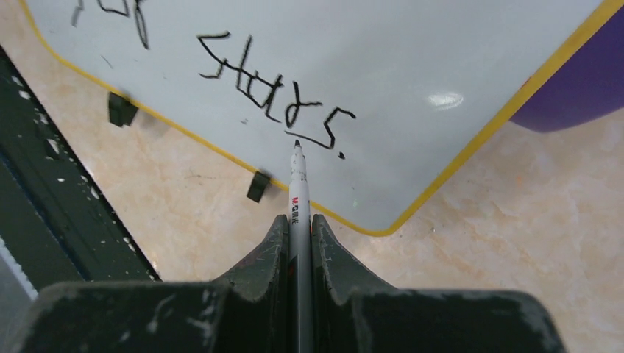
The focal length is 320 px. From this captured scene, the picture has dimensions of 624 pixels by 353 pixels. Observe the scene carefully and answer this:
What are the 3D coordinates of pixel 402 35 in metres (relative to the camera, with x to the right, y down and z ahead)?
(0.042, -0.066, 0.147)

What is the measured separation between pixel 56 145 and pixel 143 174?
10.1 cm

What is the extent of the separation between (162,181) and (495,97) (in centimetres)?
29.0

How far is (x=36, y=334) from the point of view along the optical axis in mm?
33

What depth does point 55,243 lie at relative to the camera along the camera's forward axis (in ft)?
1.06

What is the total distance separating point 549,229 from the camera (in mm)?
273

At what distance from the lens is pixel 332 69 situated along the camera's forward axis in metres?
0.17

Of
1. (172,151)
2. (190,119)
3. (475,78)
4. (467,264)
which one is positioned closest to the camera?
(475,78)

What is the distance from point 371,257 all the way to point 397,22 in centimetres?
20.7

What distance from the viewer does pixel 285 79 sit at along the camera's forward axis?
193 millimetres

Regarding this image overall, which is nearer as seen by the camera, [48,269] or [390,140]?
[390,140]

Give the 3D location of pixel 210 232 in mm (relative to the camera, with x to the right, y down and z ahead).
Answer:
(-99, 52, 310)

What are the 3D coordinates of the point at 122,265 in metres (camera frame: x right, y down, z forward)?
(-0.193, 0.088, 0.321)

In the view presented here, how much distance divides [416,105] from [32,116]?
0.38m

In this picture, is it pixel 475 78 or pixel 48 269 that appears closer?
pixel 475 78

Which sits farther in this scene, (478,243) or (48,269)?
(48,269)

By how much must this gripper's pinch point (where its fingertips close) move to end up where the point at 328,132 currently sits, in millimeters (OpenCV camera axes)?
(14, -50, 58)

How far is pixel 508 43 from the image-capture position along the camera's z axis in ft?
0.43

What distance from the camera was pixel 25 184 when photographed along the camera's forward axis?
328mm

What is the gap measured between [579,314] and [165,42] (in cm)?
39.8

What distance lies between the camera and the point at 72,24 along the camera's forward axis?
245 mm

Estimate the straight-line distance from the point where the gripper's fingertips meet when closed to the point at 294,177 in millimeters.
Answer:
25

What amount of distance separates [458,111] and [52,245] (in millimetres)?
394

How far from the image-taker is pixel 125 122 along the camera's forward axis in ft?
0.94

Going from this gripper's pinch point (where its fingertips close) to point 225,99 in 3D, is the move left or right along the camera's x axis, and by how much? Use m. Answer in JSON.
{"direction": "left", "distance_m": 0.058}

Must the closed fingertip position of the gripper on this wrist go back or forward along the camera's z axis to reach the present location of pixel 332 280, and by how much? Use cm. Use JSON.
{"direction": "back", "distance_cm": 7.2}

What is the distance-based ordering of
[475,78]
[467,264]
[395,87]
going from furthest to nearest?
[467,264]
[395,87]
[475,78]
